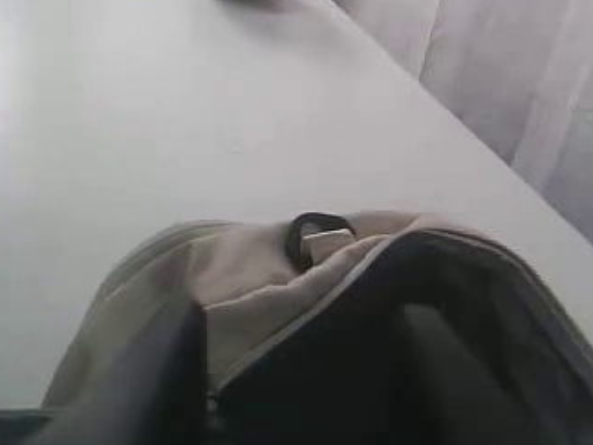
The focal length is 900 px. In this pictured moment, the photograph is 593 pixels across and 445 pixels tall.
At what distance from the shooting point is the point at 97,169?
0.818m

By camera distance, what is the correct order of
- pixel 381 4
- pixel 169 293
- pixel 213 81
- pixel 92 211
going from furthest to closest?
pixel 381 4 → pixel 213 81 → pixel 92 211 → pixel 169 293

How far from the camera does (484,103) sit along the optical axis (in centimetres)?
113.1

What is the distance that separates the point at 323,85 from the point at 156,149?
26.9 cm

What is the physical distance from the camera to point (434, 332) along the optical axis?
11.0cm

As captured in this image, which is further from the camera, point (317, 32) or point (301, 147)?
point (317, 32)

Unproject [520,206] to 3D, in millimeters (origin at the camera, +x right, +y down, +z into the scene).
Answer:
(230, -17, 927)

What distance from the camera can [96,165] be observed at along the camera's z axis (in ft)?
2.698

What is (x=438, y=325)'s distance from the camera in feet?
0.359

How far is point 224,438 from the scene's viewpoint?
18.04 inches

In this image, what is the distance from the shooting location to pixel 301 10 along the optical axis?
1.231 metres

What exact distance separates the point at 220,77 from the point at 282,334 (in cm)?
59.5

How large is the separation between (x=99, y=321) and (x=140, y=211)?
0.318 metres

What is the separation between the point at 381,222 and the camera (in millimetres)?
508

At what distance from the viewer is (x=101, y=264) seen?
715 millimetres

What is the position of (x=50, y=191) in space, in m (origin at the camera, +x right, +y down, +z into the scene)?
(-0.211, -0.027, 0.778)

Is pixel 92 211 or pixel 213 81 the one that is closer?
pixel 92 211

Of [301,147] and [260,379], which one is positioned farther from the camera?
[301,147]

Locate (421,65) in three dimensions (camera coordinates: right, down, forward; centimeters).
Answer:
(17.5, -21.9, 123.9)

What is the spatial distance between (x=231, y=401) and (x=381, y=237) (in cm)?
11.4

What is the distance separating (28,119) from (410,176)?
0.384 meters

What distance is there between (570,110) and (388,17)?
1.253ft

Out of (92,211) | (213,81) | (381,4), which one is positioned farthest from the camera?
(381,4)
